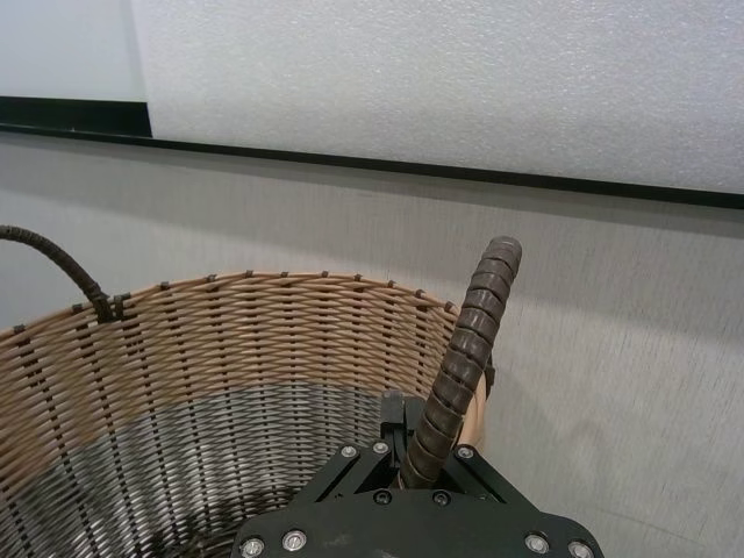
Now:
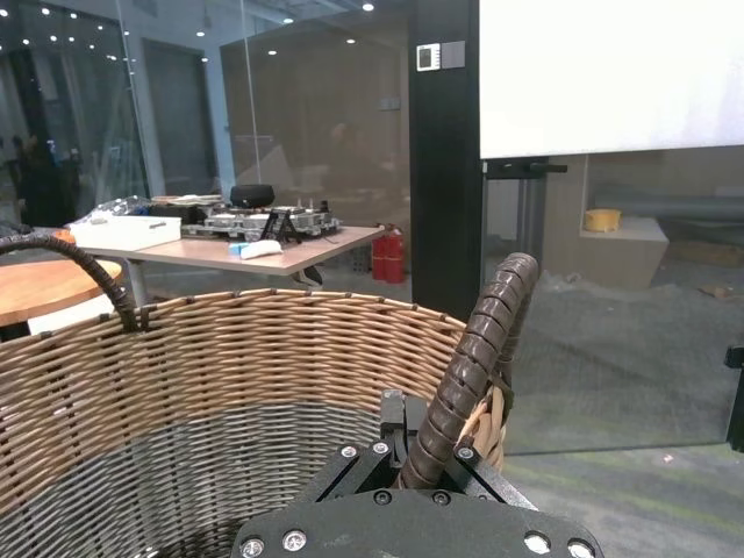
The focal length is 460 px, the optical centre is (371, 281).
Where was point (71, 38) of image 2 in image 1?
out of view
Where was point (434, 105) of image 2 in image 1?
hidden
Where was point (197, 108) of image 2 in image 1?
hidden
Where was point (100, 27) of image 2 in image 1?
out of view
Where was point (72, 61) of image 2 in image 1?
out of view
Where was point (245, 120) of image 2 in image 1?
hidden
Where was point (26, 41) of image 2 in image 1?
out of view
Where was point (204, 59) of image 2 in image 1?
out of view
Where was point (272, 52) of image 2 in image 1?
out of view
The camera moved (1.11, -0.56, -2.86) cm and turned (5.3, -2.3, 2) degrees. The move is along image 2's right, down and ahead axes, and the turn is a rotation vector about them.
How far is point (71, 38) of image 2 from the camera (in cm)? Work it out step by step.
In image 1: out of view, so can't triangulate
Depth ≈ 308.0 cm
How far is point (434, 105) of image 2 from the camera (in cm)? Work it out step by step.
In image 1: hidden, so can't triangulate
Depth ≈ 170.8 cm
